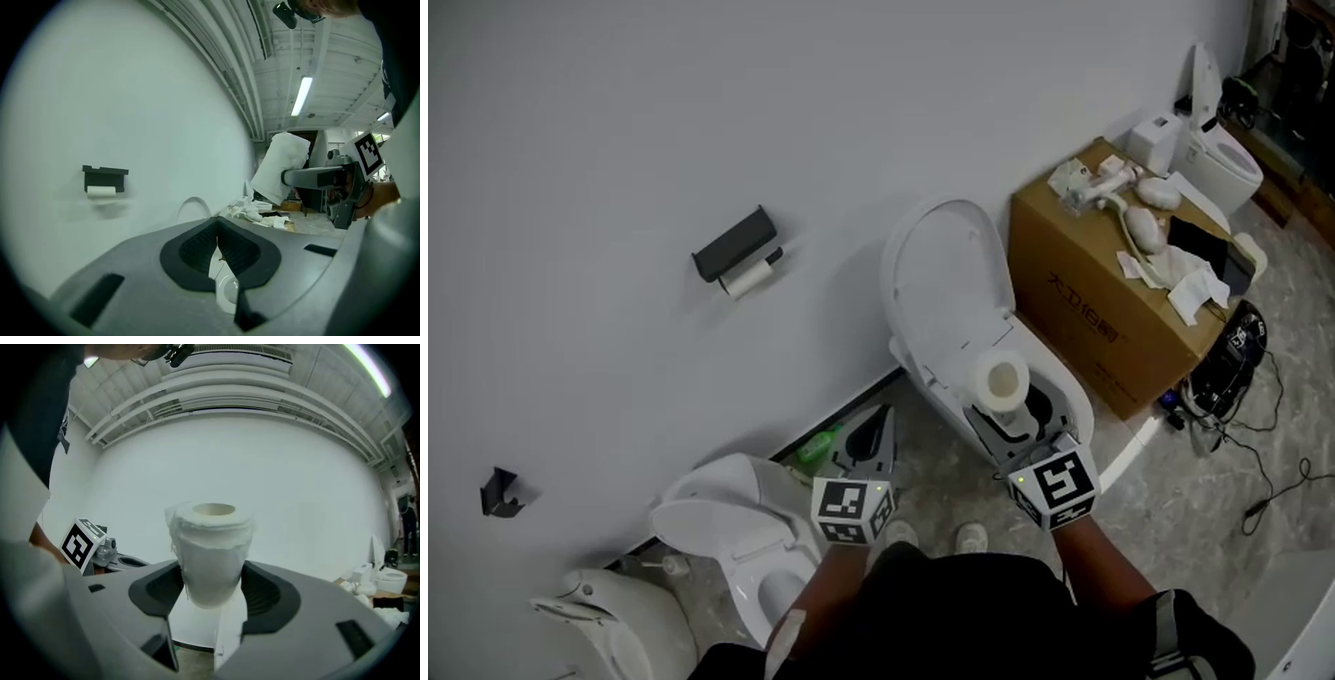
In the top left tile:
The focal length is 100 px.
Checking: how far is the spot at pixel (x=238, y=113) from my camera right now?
Around 2.07 meters.
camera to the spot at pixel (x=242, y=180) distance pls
Around 2.16 meters.
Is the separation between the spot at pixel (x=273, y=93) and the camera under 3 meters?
Yes.
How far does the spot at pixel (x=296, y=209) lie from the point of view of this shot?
Around 2.42 meters.
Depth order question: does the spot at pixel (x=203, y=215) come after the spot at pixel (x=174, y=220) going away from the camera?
Yes.
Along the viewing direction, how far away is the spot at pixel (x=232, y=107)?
Around 1.75 meters.
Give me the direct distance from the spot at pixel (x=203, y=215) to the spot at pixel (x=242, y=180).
Around 1.70 meters.
